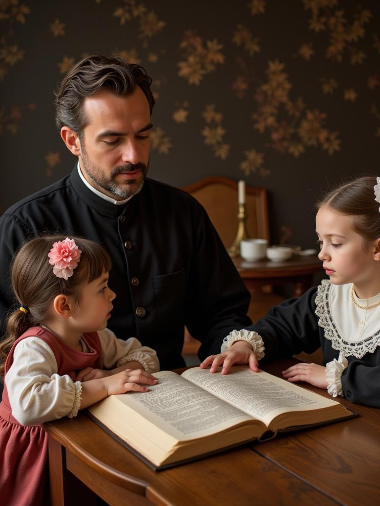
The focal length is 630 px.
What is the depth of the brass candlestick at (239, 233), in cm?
381.8
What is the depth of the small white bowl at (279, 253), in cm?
355.7
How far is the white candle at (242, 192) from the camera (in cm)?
375.6
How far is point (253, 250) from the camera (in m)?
3.551
